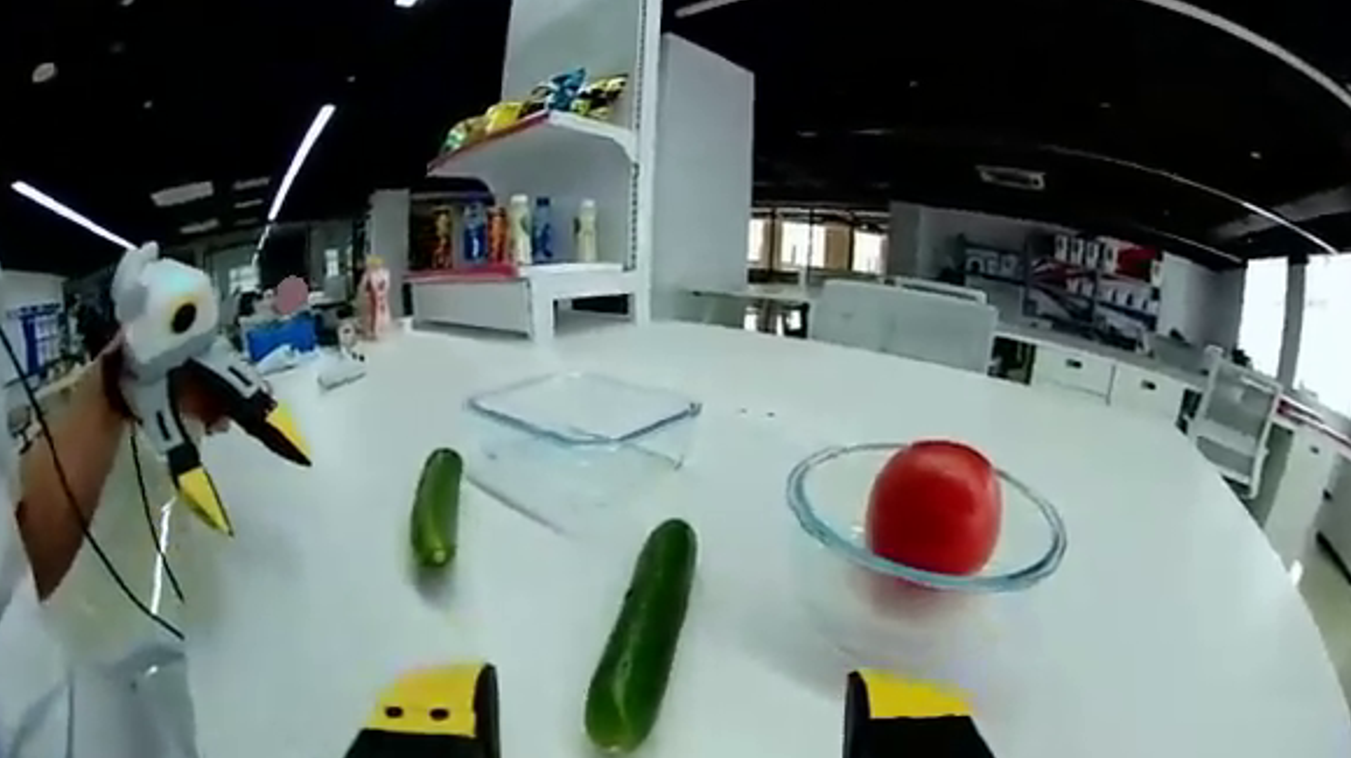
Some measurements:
Supposing the image were spun a quarter turn four times, would the tomato at (x=934, y=500) lie to the right or left of the cucumber at (x=633, y=675)?
Answer: Right.
With x increasing rightward in the image, would sorting the list [the tomato at (x=934, y=500), the cucumber at (x=633, y=675)] by descending x leave it unchanged?
Answer: Yes.
After applying np.flipud to the image, which would appear higher, the cucumber at (x=633, y=675) or the tomato at (x=934, y=500)?
Answer: The cucumber.
